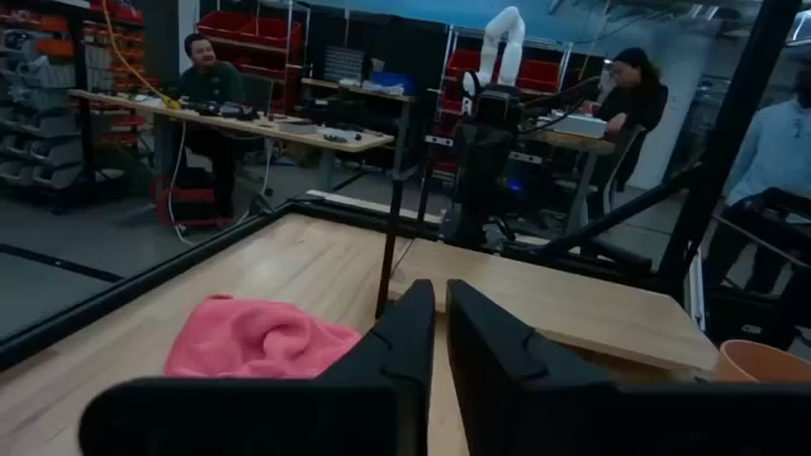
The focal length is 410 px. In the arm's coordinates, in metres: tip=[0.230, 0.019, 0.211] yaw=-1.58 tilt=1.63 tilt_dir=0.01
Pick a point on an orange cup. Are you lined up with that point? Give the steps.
Orange cup: at (753, 362)
Going straight down, the gripper lands: below the picture
Offset right in the picture ≈ 0.304 m
Offset up in the picture ≈ 0.202 m
Picture right, in the arm's axes = (cos(yaw), sin(yaw)) = (cos(-1.58), sin(-1.58)) = (-0.009, -1.000)
Picture up, in the arm's axes = (-sin(yaw), cos(yaw)) = (1.000, -0.009)
Move = offset right × picture right + offset up × picture up = 0.304 × (-0.009, -1.000) + 0.202 × (1.000, -0.009) = (0.199, -0.306) m
Goal = tip + move = (0.230, 0.019) + (0.199, -0.306) = (0.429, -0.287) m
Length of the move = √(0.199² + (-0.306)²) = 0.365 m
Lined up (within 0.02 m)? 0.365 ≥ 0.02, so no
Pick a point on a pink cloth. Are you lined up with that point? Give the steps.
Pink cloth: at (249, 337)
Going straight down, the gripper lands: below the picture
Offset right in the picture ≈ -0.140 m
Offset up in the picture ≈ 0.265 m
Picture right, in the arm's axes = (cos(yaw), sin(yaw)) = (cos(-1.58), sin(-1.58)) = (-0.009, -1.000)
Picture up, in the arm's axes = (-sin(yaw), cos(yaw)) = (1.000, -0.009)
Move = offset right × picture right + offset up × picture up = -0.140 × (-0.009, -1.000) + 0.265 × (1.000, -0.009) = (0.266, 0.138) m
Goal = tip + move = (0.230, 0.019) + (0.266, 0.138) = (0.496, 0.157) m
Length of the move = √(0.266² + 0.138²) = 0.300 m
Lined up (within 0.02 m)? 0.300 ≥ 0.02, so no
